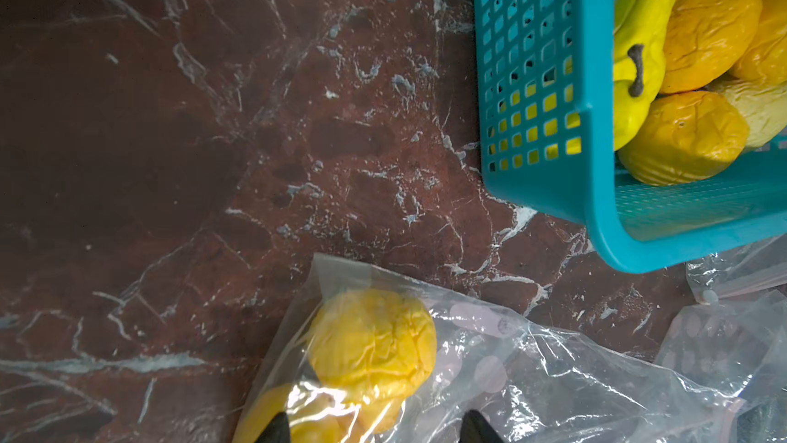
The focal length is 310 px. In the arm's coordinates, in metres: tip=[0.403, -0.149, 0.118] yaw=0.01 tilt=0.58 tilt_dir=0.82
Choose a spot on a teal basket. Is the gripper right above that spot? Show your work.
Teal basket: at (543, 18)
Going straight down, the gripper lands at: (335, 363)
Gap right in the picture ≈ 0.092 m
Gap up in the picture ≈ 0.146 m
Picture right, in the arm's axes = (cos(yaw), sin(yaw)) = (cos(0.01), sin(0.01)) = (1.000, 0.010)
Picture up, in the arm's axes = (-sin(yaw), cos(yaw)) = (-0.010, 1.000)
Move = gap right × picture right + gap up × picture up = 0.092 × (1.000, 0.010) + 0.146 × (-0.010, 1.000) = (0.091, 0.147) m
Target = tip + move = (0.403, -0.149) + (0.091, 0.147) = (0.494, -0.002) m
Length of the move = √(0.091² + 0.147²) = 0.173 m
Lined up (within 0.02 m)? 0.173 ≥ 0.02, so no
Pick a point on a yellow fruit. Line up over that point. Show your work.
Yellow fruit: at (690, 140)
Going straight down, the gripper lands at: (335, 363)
Gap right in the picture ≈ 0.267 m
Gap up in the picture ≈ 0.116 m
Picture right, in the arm's axes = (cos(yaw), sin(yaw)) = (cos(0.01), sin(0.01)) = (1.000, 0.010)
Picture up, in the arm's axes = (-sin(yaw), cos(yaw)) = (-0.010, 1.000)
Move = gap right × picture right + gap up × picture up = 0.267 × (1.000, 0.010) + 0.116 × (-0.010, 1.000) = (0.266, 0.119) m
Target = tip + move = (0.403, -0.149) + (0.266, 0.119) = (0.669, -0.030) m
Length of the move = √(0.266² + 0.119²) = 0.291 m
Lined up before the move (within 0.02 m)? 0.291 ≥ 0.02, so no
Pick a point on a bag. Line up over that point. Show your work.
Bag: at (513, 377)
Going straight down, the gripper lands at: (335, 363)
Gap right in the picture ≈ 0.166 m
Gap up in the picture ≈ -0.060 m
Picture right, in the arm's axes = (cos(yaw), sin(yaw)) = (cos(0.01), sin(0.01)) = (1.000, 0.010)
Picture up, in the arm's axes = (-sin(yaw), cos(yaw)) = (-0.010, 1.000)
Move = gap right × picture right + gap up × picture up = 0.166 × (1.000, 0.010) + (-0.060) × (-0.010, 1.000) = (0.167, -0.058) m
Target = tip + move = (0.403, -0.149) + (0.167, -0.058) = (0.570, -0.207) m
Length of the move = √(0.167² + (-0.058)²) = 0.177 m
Lined up before the move (within 0.02 m)? 0.177 ≥ 0.02, so no
